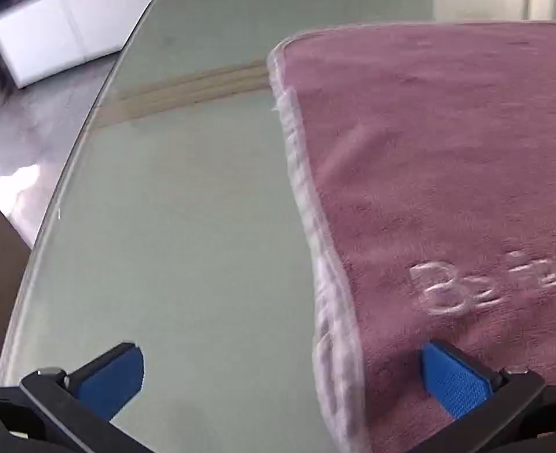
The camera is separated from the spot at pixel 458,62 by 28.9 cm.
The segment joining the spot at pixel 263,431 and the mauve terry towel at pixel 511,167 has a length of 18.1 cm.
The spot at pixel 428,180 and the spot at pixel 355,61 differ in depth, and the closer of them is the spot at pixel 428,180.
The depth of the spot at pixel 315,168 is 23.1 cm.
Measured point to point, the spot at pixel 546,300 and the spot at pixel 428,180 are 8.6 cm apart.
The scene depth at the mauve terry towel at pixel 511,167 is 21.0 cm.
From the lens, the spot at pixel 263,431 is about 15.2 cm away.
